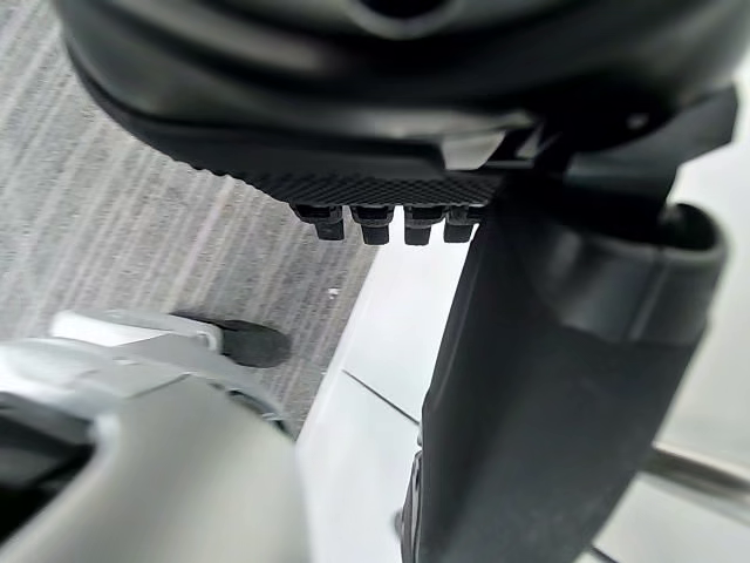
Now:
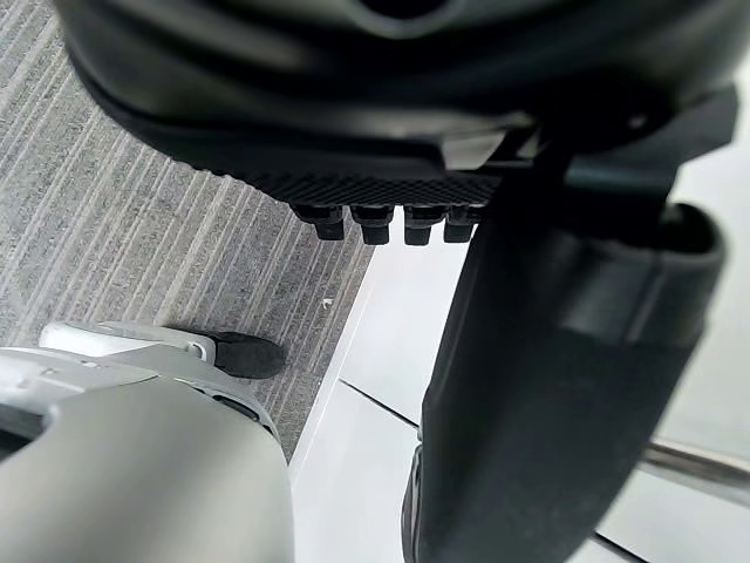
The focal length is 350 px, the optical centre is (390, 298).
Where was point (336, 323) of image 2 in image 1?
[342, 313]
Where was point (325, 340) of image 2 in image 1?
[330, 330]
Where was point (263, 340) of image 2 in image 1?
[268, 329]
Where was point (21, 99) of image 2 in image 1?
[35, 87]
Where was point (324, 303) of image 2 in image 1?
[330, 293]
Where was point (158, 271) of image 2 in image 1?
[167, 259]
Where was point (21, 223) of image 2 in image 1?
[34, 210]
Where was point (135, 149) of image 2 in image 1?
hidden
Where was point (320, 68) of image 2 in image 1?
on the gripper
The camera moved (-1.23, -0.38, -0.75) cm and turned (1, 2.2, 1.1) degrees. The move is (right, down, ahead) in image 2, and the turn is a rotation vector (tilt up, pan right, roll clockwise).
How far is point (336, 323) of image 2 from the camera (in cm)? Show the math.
Match in image 1: (342, 313)
Lens distortion: small
Without the rotation = (342, 313) rotated by (-1, -2.2, -1.1) degrees = (329, 320)
Disparity in x = 329 - 336 = -7 px, too small to triangulate
Depth by eye ~ 64.8 cm
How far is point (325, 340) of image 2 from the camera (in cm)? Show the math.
Match in image 1: (330, 330)
Lens distortion: small
Without the rotation = (330, 330) rotated by (-1, -2.2, -1.1) degrees = (317, 338)
Disparity in x = 317 - 325 = -8 px, too small to triangulate
Depth by eye ~ 63.9 cm
